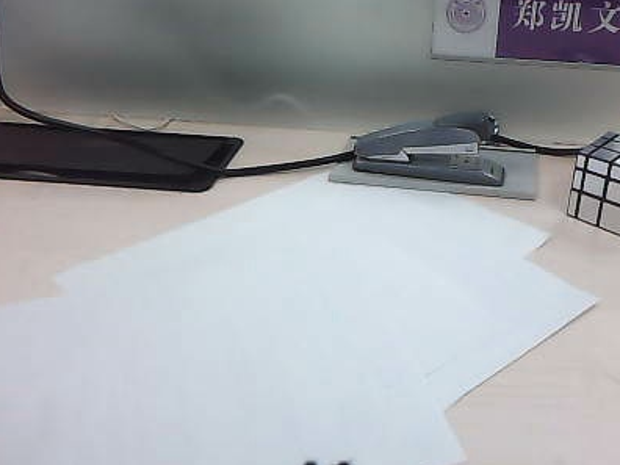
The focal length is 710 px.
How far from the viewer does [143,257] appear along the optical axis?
536 mm

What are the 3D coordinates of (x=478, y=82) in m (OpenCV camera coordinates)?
(0.159, -0.143, 0.658)

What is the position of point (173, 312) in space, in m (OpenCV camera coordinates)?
(-0.088, 0.051, 0.479)

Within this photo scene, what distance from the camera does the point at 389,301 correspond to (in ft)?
1.56

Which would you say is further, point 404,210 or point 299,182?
point 299,182

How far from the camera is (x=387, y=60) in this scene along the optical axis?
0.67 meters

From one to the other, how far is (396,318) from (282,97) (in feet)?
1.11

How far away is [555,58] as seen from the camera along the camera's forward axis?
628 millimetres

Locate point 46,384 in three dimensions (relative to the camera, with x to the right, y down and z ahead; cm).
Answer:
(-14.7, 8.5, 42.9)

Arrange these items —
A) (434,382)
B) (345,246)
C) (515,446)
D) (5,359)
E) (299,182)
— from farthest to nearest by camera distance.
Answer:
1. (299,182)
2. (345,246)
3. (5,359)
4. (434,382)
5. (515,446)

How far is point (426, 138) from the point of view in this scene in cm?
61.2

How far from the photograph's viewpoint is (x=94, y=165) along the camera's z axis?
2.166 feet

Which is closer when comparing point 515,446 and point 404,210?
point 515,446

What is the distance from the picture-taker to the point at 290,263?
1.702ft

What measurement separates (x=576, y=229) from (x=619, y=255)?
0.144 ft

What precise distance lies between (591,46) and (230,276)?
1.251 ft

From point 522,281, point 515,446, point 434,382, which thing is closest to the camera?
point 515,446

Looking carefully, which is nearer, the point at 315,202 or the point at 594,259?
the point at 594,259

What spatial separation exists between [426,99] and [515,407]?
0.37 m

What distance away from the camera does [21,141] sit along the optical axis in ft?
2.33

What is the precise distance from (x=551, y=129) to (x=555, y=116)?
1.4cm

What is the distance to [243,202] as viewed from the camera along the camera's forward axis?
600 millimetres

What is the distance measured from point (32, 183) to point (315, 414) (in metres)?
0.38
